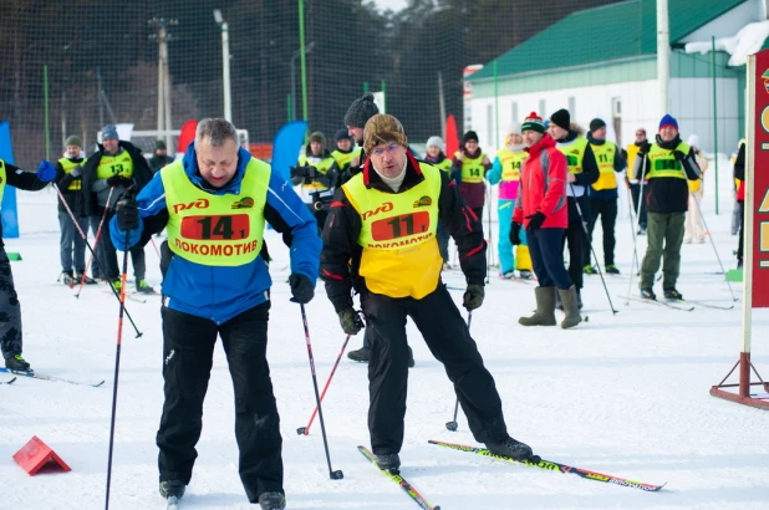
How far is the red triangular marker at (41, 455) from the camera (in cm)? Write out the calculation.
Opposite edges: (31, 437), (67, 472)
Actual size across the line of sight: about 21.8 cm
Size in the image = sqrt((67 - 31)^2 + (472 - 437)^2) = 50 px
Focal length: about 2000 px
Depth = focal length * actual size / size in the image = 2000 * 21.8 / 50 = 872.0 cm
